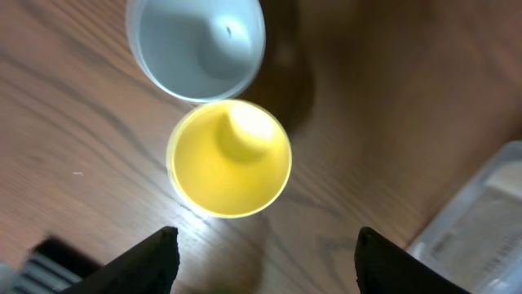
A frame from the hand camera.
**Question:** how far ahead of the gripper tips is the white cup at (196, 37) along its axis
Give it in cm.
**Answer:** 17.1cm

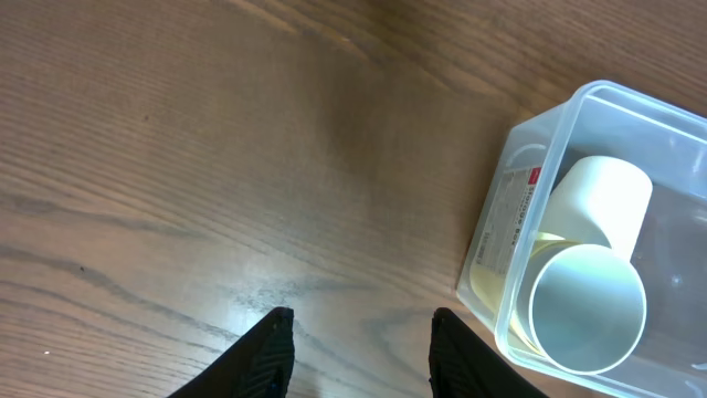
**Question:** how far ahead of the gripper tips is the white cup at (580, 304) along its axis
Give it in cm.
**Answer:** 10.3cm

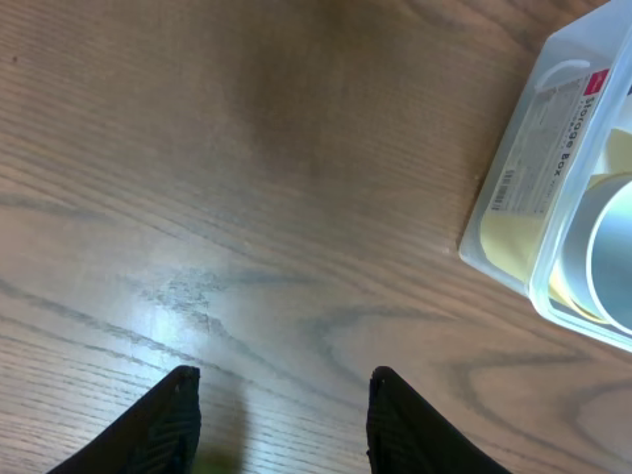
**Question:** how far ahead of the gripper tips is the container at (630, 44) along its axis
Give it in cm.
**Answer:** 14.1cm

